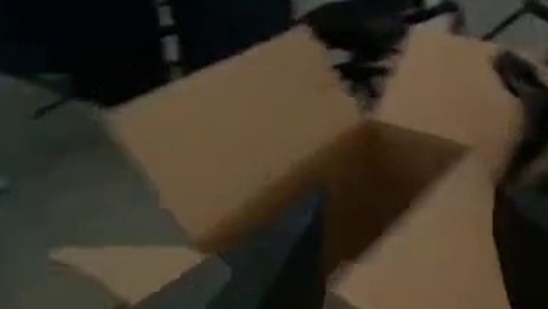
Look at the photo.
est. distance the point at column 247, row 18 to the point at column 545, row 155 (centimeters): 142
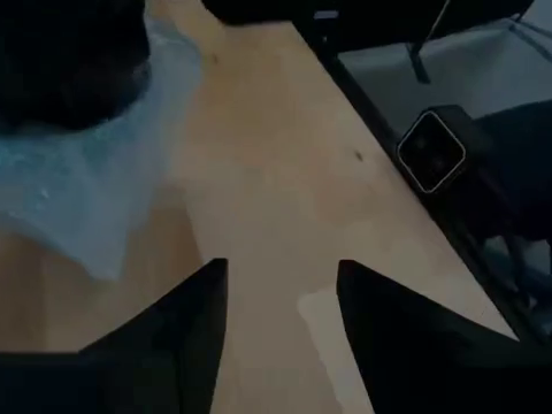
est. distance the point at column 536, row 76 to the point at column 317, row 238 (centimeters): 222
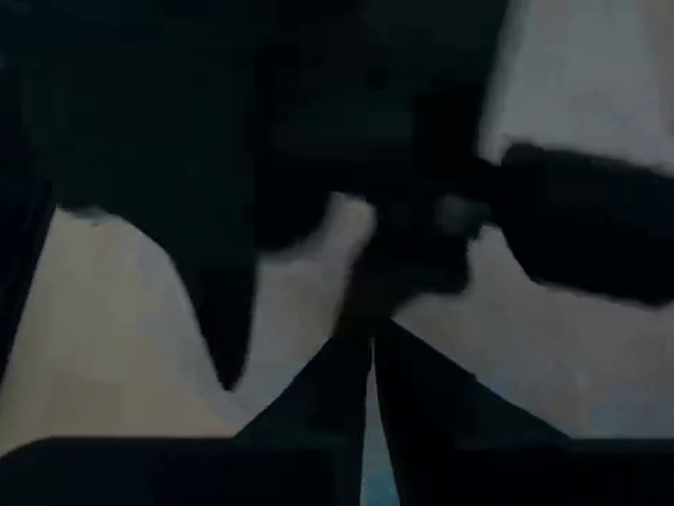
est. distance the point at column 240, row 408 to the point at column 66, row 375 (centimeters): 10
